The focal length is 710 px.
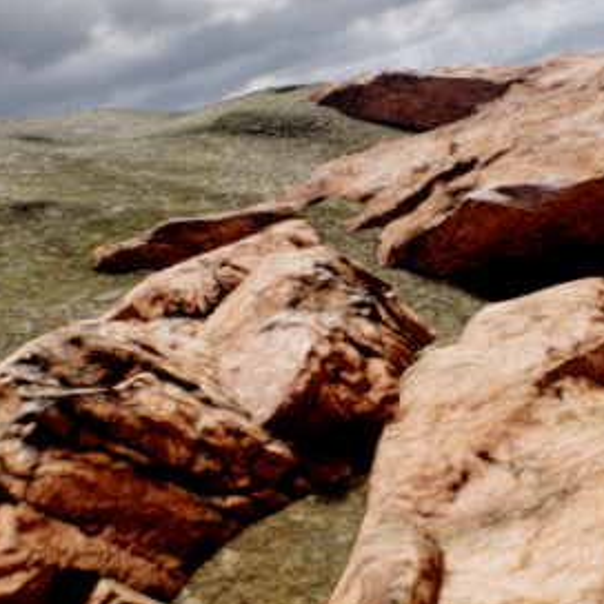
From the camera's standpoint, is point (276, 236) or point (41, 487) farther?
point (276, 236)

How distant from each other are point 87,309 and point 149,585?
25.7 meters

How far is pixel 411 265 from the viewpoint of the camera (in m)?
53.1

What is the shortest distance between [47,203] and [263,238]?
2309 centimetres

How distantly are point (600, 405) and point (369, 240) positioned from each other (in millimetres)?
28387

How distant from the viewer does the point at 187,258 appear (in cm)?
5545

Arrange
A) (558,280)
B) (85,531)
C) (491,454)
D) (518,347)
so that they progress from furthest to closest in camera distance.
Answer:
(558,280) > (518,347) > (491,454) > (85,531)

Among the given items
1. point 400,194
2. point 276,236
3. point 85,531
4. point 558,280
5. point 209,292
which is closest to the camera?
point 85,531

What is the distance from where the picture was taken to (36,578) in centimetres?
2361

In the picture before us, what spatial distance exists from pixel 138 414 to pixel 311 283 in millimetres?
13634

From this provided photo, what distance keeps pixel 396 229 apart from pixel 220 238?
14.0 meters

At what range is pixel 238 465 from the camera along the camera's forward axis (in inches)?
1177

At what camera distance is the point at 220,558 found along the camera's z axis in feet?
89.3

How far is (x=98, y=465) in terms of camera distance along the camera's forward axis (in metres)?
27.0

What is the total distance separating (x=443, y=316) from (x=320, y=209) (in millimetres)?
21025

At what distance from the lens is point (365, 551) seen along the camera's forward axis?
25175 millimetres

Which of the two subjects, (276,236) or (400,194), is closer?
(276,236)

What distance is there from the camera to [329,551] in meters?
27.3

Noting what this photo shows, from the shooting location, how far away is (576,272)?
5040 centimetres

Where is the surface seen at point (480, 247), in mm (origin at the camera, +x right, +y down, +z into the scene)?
(12915, -3869, 51174)

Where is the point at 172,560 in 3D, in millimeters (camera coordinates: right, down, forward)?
(-4848, 9704, 26456)

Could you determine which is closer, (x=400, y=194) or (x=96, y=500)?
(x=96, y=500)

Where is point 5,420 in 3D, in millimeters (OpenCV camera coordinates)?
(-11570, 4673, 27831)
